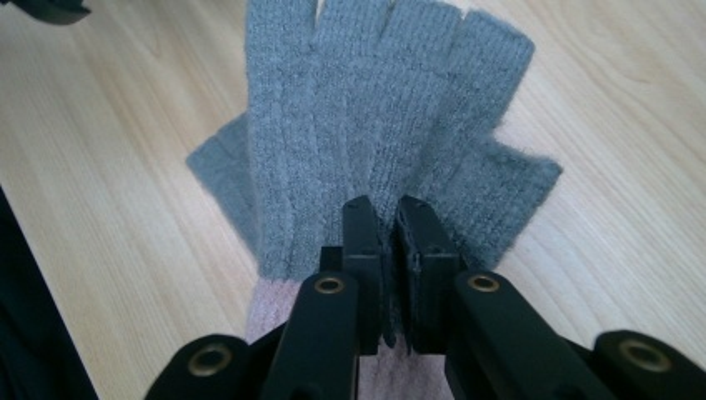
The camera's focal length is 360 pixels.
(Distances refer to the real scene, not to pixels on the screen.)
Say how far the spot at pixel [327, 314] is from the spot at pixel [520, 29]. 22.5 cm.
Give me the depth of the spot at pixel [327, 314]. 6.1 cm.
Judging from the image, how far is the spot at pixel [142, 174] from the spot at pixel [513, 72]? 20.8 cm.
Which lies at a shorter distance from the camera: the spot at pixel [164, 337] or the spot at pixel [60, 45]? The spot at pixel [164, 337].
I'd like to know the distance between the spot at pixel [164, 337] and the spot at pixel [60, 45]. 20.4 cm.
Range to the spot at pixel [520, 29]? 21.8 cm.
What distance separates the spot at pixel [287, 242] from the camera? 13.4 cm.
